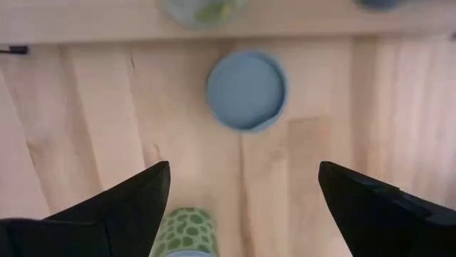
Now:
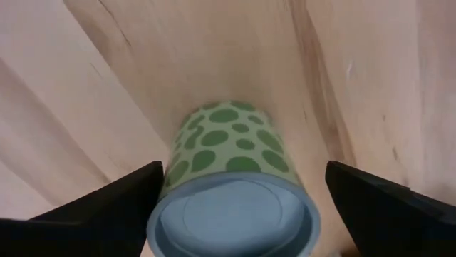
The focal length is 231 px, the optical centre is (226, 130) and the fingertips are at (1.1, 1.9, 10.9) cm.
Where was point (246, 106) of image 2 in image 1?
[206, 215]
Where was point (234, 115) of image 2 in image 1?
[201, 220]
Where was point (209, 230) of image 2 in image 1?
out of view
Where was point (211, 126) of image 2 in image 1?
[190, 224]
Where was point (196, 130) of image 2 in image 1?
[182, 222]
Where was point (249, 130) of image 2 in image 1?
[207, 231]
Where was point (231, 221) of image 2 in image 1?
out of view
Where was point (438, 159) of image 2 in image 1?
out of view
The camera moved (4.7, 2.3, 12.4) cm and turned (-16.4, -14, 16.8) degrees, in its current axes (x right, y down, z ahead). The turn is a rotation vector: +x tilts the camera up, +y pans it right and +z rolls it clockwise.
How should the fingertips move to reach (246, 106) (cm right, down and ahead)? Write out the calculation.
In image 1: (206, 215)
Lens distortion: small
Without the rotation = (206, 215) rotated by (16.4, 14, -16.8) degrees = (277, 141)
Shift in y = 141 - 106 = 35 px
Pixels from centre = 141 - 130 = 11 px
Depth = (focal length × move down - pixels from centre × move ahead) / shift = (231 × 2.3 - 11 × 12.4) / 35 = (531.3 - 136.4) / 35 = 394.9 / 35 = 11.3 cm
Right of the camera = (x - centre x) × depth / focal length = (246 - 226) × 11.3 / 231 = 1.0 cm
Down from the camera = (y - centre y) × depth / focal length = (106 - 130) × 11.3 / 231 = -1.2 cm
From the fingertips = (right, down, depth) - fingertips = (1.0, -1.2, 11.3) - (1.1, 1.9, 10.9) = (-0.1, -3.1, 0.4) cm
Would the fingertips close on that exact spot? no
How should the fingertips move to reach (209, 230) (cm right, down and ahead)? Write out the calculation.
In image 1: out of view, so can't triangulate
Estimated depth ≈ 9.8 cm
Right of the camera = (x - centre x) × depth / focal length = (209 - 226) × 9.8 / 231 = -0.7 cm
Down from the camera = (y - centre y) × depth / focal length = (230 - 130) × 9.8 / 231 = 4.2 cm
From the fingertips = (right, down, depth) - fingertips = (-0.7, 4.2, 9.8) - (1.1, 1.9, 10.9) = (-1.8, 2.3, -1.1) cm
Would the fingertips close on that exact spot? no
